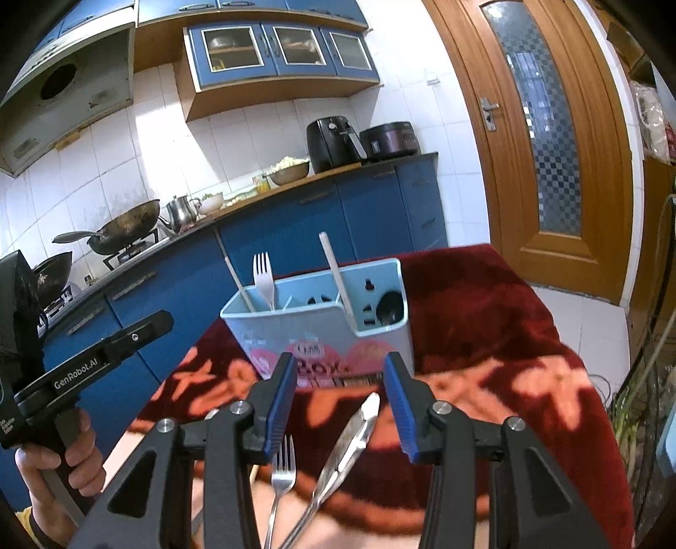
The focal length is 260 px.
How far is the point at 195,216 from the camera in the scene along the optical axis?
0.962 metres

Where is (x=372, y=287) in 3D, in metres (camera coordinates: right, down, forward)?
(0.035, -0.006, 0.270)

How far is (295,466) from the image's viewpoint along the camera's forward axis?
7.34 inches

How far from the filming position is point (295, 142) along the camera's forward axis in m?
1.272

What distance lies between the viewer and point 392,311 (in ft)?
0.853

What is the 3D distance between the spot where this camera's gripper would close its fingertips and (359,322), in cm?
16.6

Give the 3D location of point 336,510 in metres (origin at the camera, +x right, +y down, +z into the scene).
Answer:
(-0.002, 0.162, 0.142)

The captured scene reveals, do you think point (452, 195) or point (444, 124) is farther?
point (452, 195)

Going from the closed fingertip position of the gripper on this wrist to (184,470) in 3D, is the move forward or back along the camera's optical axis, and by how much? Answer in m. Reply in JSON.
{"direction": "back", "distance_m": 0.074}

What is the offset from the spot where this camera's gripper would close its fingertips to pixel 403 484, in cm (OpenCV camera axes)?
(4.7, 10.6, 2.1)

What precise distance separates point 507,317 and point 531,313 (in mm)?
35

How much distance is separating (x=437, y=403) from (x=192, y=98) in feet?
3.937

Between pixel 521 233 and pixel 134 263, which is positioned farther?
pixel 521 233

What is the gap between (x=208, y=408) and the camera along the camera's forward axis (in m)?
0.275

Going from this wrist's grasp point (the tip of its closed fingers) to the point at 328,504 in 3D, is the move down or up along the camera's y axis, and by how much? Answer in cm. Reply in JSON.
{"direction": "down", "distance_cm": 12.4}

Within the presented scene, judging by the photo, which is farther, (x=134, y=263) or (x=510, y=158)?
(x=510, y=158)

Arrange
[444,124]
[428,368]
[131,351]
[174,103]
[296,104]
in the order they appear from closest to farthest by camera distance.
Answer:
[131,351] < [428,368] < [174,103] < [444,124] < [296,104]

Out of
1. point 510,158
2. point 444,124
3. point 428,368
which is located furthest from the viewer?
point 444,124

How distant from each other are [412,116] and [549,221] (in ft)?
3.169

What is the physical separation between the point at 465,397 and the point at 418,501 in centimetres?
10.3

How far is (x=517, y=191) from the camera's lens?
102.7 cm

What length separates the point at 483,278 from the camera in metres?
0.351

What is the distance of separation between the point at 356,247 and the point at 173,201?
2.638 ft

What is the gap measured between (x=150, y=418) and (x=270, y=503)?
253 millimetres

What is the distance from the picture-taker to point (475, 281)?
0.350 metres

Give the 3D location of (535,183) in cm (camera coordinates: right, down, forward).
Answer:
(98.3, -54.5, 92.9)

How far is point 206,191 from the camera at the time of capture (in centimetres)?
104.0
